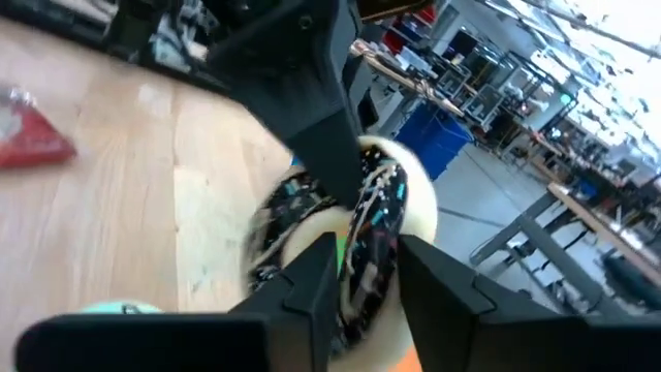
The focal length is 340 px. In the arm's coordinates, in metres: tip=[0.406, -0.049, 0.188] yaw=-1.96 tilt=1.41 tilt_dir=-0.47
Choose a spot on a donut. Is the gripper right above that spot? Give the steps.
Donut: pixel (300, 213)
Where the gripper would land: (364, 244)
Gap right in the image ≈ -0.017 m
Gap up in the image ≈ 0.026 m
Image right, in the arm's axes = (cos(yaw), sin(yaw)) = (cos(-1.96), sin(-1.96)) = (-0.379, -0.925)
Image up, in the arm's axes = (-sin(yaw), cos(yaw)) = (0.925, -0.379)
Move = gap right * image right + gap up * image up = -0.017 * (-0.379, -0.925) + 0.026 * (0.925, -0.379) = (0.030, 0.006) m
Target = tip + move = (0.406, -0.049) + (0.030, 0.006) = (0.436, -0.043) m
Distance to move = sqrt(0.030^2 + 0.006^2) = 0.031 m
Lined up (within 0.02 m)? 0.031 >= 0.02, so no
